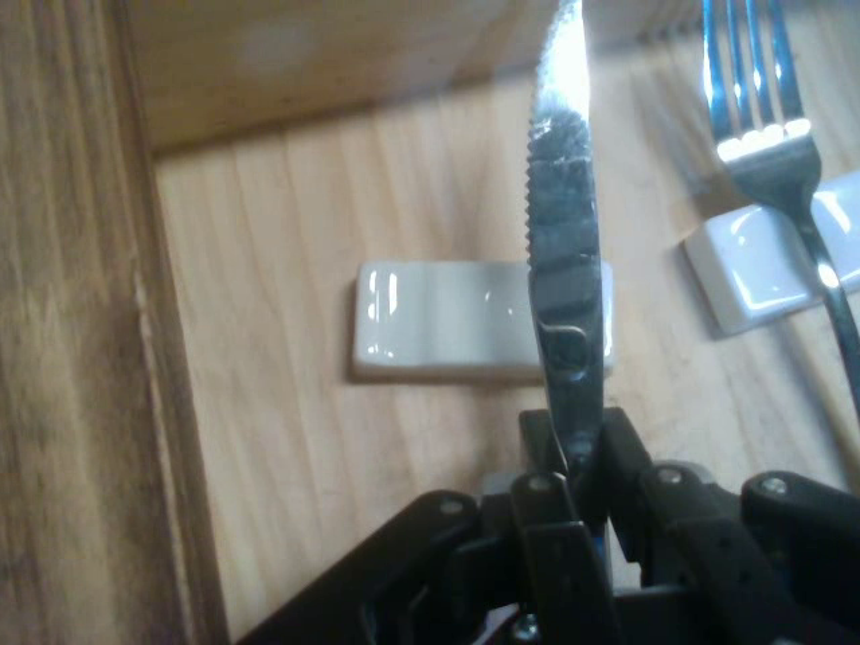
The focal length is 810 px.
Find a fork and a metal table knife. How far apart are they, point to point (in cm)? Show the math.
Fork: pixel (769, 153), depth ≈ 24.0 cm
Metal table knife: pixel (562, 208), depth ≈ 16.3 cm
Difference across the image ≈ 7.7 cm
Depth difference = 24.0 - 16.3 = 7.7 cm
Straight-line distance = √(difference across the image² + depth difference²) = √(7.7² + 7.7²) = 10.9 cm
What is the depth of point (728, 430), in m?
0.241
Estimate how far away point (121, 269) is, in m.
0.143
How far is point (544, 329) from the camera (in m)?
0.168
